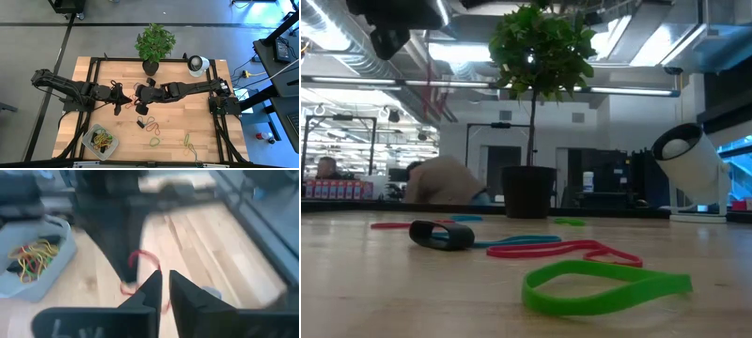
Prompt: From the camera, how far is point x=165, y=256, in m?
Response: 0.43 m

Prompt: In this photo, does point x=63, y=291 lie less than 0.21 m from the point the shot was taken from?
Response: no

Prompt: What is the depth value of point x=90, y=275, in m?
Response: 0.38 m

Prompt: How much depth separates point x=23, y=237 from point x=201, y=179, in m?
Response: 0.23 m

